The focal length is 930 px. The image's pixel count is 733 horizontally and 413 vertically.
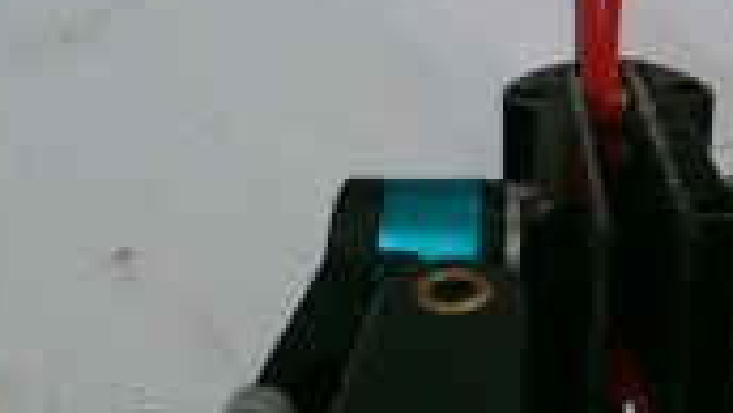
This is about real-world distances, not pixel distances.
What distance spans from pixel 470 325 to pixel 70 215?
0.28m

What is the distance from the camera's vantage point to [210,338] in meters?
0.29

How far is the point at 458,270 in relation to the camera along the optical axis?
75mm

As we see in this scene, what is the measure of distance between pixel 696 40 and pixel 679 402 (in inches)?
10.14

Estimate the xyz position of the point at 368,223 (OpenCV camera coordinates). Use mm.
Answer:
(1, 1, 90)

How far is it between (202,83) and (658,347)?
287 mm

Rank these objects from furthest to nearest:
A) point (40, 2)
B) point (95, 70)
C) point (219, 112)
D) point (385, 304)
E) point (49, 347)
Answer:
1. point (40, 2)
2. point (95, 70)
3. point (219, 112)
4. point (49, 347)
5. point (385, 304)

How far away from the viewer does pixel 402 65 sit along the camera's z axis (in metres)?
0.34

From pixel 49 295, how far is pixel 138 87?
87 millimetres

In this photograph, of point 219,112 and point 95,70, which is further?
point 95,70

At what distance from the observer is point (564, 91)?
10.7cm

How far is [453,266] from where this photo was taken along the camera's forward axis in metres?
0.07

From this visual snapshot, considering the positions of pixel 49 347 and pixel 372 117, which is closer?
pixel 49 347

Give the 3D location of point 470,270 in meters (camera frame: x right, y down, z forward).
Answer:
(0.009, 0.005, 0.075)

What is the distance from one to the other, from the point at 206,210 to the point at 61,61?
4.07 inches

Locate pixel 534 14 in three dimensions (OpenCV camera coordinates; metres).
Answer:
(0.063, -0.072, 0.339)

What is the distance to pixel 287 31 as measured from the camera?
35.8 cm

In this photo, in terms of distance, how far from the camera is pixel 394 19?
0.35 m

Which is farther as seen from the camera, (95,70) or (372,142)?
(95,70)

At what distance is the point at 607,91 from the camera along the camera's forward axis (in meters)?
0.11

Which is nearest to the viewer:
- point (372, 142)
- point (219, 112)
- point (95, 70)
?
point (372, 142)

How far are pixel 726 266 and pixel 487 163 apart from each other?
8.98 inches

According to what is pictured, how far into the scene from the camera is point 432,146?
0.31 m
